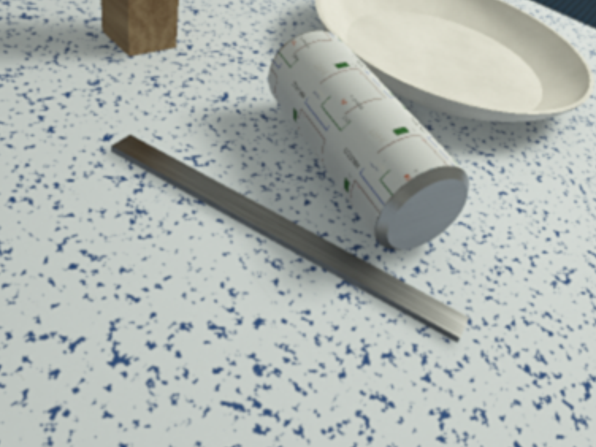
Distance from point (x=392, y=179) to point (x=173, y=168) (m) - 0.11 meters
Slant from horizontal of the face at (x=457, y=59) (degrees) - 0 degrees
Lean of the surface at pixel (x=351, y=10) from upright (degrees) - 56 degrees
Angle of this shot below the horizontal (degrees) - 43 degrees
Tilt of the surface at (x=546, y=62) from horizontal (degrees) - 37 degrees
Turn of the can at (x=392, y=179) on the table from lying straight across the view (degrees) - 64 degrees
